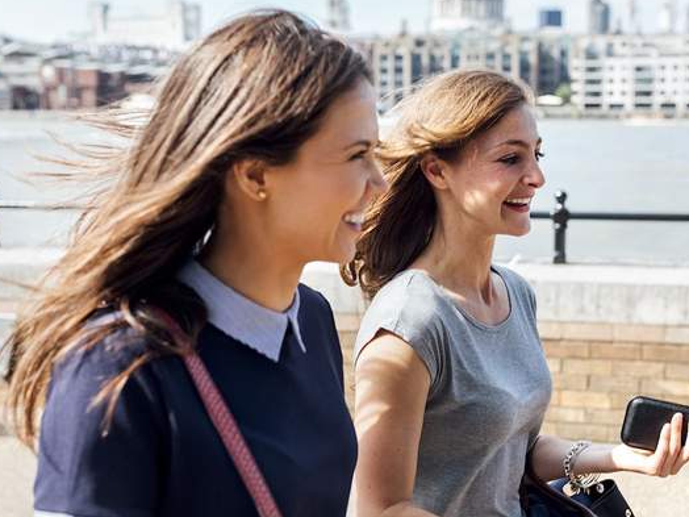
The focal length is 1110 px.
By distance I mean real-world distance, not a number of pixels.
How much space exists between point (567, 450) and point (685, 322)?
3421 millimetres

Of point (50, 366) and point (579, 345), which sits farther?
point (579, 345)

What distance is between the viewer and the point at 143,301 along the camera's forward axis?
135cm

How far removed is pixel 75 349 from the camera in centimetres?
127

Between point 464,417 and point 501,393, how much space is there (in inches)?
3.3

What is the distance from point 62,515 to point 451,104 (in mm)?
1256

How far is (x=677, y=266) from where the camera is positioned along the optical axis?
597cm

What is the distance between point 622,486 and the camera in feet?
17.8

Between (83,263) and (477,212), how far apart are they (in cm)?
106

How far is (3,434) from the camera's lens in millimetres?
6265

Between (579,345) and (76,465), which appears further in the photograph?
(579,345)

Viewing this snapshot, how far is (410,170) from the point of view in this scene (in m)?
2.30

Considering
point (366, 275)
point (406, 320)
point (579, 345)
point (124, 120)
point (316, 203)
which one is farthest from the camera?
point (579, 345)

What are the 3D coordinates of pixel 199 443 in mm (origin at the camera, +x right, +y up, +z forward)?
(-163, -209, 1266)

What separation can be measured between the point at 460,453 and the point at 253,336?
0.76 m

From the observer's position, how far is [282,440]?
136 centimetres

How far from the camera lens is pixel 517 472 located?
7.05 ft

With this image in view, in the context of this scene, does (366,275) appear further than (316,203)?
Yes

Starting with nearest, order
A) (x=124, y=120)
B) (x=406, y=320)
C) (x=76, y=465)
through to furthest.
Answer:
(x=76, y=465)
(x=124, y=120)
(x=406, y=320)

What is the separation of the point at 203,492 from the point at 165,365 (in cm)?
15

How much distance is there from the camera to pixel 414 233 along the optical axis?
2.33 m

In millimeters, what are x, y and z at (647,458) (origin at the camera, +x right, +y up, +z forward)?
(578, -381, 2096)

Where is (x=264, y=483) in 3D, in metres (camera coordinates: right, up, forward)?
(-0.09, -0.26, 1.31)
